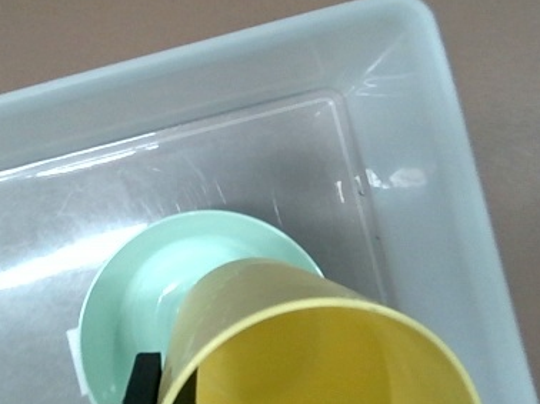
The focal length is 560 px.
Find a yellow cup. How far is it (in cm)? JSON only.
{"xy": [290, 350], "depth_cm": 21.2}
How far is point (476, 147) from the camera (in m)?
0.297
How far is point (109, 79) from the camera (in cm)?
20.4
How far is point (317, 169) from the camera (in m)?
0.298
